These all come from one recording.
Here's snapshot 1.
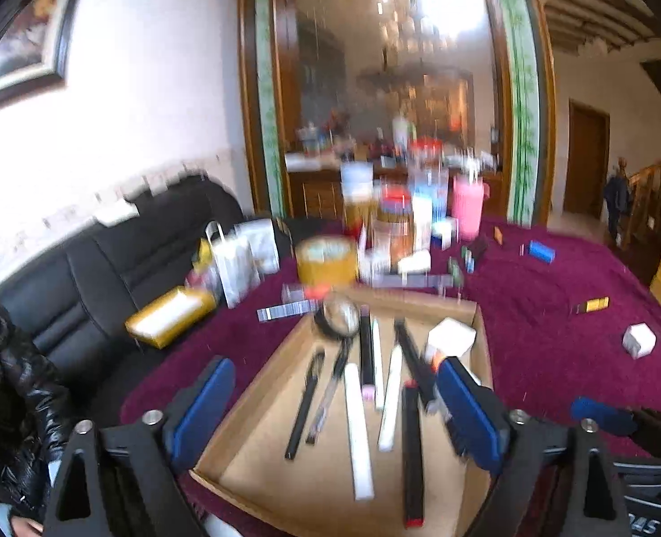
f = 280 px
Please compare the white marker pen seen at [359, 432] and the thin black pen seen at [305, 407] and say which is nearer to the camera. white marker pen
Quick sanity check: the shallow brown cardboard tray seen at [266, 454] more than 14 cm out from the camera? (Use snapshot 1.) yes
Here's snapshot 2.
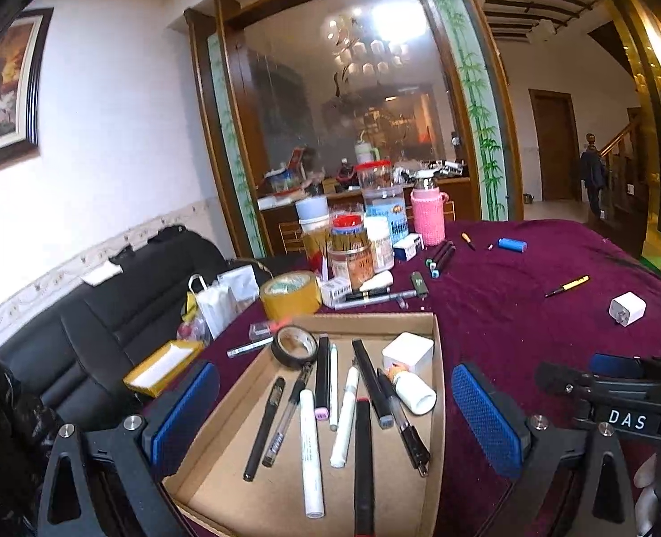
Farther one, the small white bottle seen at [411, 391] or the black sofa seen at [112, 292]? black sofa
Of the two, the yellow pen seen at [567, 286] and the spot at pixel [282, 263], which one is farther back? spot at pixel [282, 263]
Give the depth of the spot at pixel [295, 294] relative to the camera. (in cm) 45.8
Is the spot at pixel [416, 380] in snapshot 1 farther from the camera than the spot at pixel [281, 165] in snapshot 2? no
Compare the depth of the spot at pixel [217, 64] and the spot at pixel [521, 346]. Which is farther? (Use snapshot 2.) spot at pixel [217, 64]
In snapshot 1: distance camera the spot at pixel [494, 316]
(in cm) 35.7
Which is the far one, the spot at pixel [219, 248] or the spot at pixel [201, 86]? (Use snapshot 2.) spot at pixel [219, 248]
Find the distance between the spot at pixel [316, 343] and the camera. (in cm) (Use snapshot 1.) 33.6
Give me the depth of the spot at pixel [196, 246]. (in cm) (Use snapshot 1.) 120.4
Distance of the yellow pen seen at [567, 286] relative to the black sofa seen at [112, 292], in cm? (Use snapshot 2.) 144.7
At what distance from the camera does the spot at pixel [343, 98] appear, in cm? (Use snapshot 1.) 141.2
